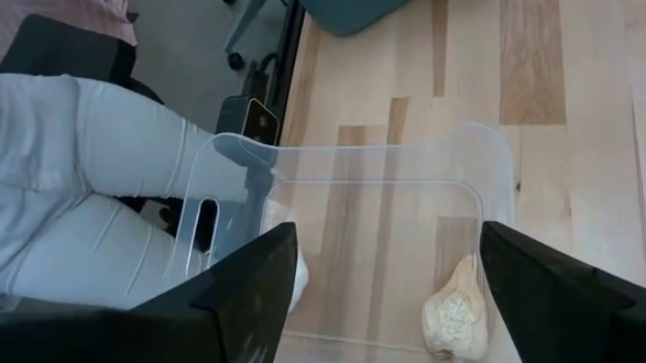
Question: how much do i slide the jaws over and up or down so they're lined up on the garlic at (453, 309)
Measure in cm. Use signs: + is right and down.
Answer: (5.0, 9.8)

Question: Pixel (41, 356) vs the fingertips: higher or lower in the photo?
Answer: lower

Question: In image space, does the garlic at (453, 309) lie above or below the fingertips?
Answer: below

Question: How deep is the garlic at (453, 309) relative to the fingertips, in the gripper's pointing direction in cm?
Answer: 8.4

